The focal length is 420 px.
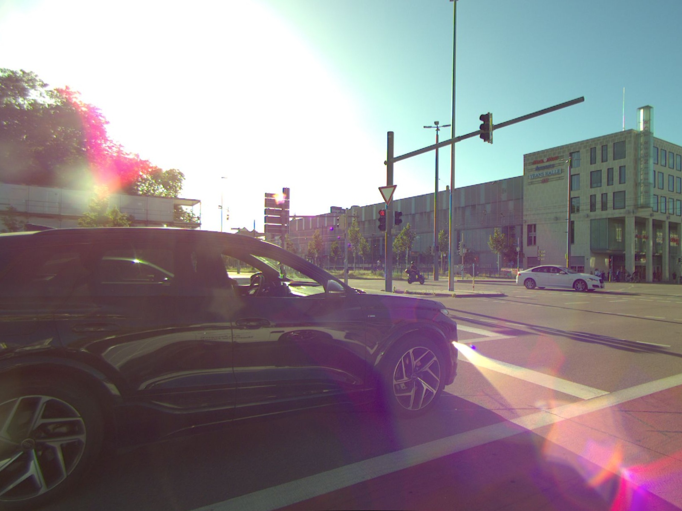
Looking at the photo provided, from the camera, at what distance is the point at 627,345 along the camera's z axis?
23.3 ft

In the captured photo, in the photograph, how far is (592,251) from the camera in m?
63.1

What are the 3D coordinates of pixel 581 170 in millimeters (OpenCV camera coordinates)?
(37564, -12828, 63340)

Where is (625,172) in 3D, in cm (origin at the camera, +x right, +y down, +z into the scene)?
(4093, -1155, 5789)

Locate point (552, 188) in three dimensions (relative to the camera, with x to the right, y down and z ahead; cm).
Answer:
(3497, -1061, 6724)

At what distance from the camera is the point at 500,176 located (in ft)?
250

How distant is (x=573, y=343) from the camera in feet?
23.7

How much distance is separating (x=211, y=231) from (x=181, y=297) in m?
0.93

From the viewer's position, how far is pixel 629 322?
9.75 metres

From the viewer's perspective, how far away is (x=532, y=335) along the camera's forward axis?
789 cm

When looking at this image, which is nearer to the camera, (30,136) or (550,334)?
(550,334)

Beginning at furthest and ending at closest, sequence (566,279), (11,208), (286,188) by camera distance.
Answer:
(11,208) > (286,188) > (566,279)

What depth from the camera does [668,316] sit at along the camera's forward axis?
10845 millimetres

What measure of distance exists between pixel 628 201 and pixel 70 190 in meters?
69.0

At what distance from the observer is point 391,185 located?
1611 centimetres

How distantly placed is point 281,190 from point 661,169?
62.2 m

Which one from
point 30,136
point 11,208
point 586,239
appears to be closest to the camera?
point 11,208

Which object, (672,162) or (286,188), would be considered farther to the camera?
(672,162)

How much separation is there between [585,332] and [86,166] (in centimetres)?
6200

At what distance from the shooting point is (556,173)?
66.8 meters

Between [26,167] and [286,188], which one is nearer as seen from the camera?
[286,188]

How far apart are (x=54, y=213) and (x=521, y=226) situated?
66312 millimetres

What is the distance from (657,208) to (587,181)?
1141cm
